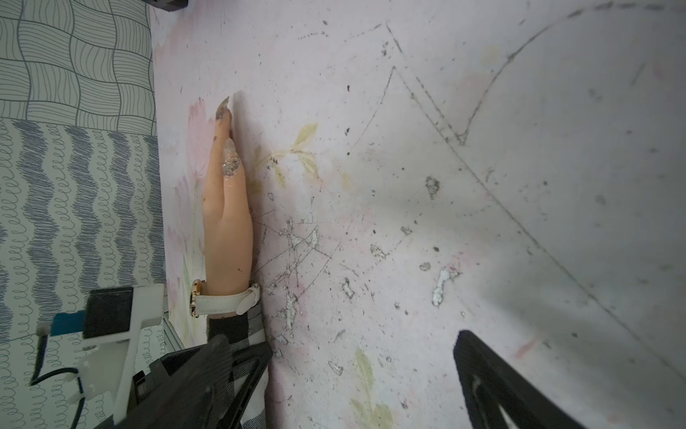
Depth of pixel (216, 374) from the viewer? No need to be exact.
9 centimeters
Depth of pixel (353, 236) from the viewer? No need to be exact.
16 centimeters
Depth of pixel (68, 84) from the viewer? No need to be exact.
43 centimeters
